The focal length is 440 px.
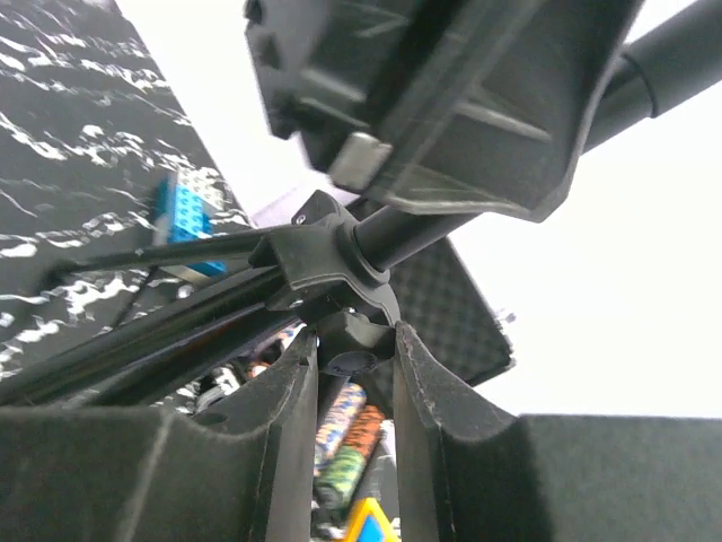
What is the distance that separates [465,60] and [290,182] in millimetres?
601

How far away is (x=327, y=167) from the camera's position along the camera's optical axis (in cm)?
6.8

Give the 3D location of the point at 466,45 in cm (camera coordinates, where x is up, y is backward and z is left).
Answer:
(3.3, -6.4, -1.5)

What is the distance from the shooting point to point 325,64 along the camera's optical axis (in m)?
0.06

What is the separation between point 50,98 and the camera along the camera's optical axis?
458 millimetres

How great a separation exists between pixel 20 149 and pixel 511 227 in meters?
0.54

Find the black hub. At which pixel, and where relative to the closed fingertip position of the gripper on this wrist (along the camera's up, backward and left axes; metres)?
[339, 277], offset (0.019, 0.016, 0.005)

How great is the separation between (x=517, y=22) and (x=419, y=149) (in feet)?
0.08

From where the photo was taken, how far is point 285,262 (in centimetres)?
12.4

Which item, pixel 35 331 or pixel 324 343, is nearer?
pixel 324 343

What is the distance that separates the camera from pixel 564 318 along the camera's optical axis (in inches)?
22.51

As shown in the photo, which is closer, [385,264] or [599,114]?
[599,114]

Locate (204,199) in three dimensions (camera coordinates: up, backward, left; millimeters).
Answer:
(92, -531, 189)

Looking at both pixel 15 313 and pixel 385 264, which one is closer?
pixel 385 264

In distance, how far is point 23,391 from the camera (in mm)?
120

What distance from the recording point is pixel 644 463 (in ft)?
0.10

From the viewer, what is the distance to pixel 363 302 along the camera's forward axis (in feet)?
0.46

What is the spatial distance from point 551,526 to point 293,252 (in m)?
0.10
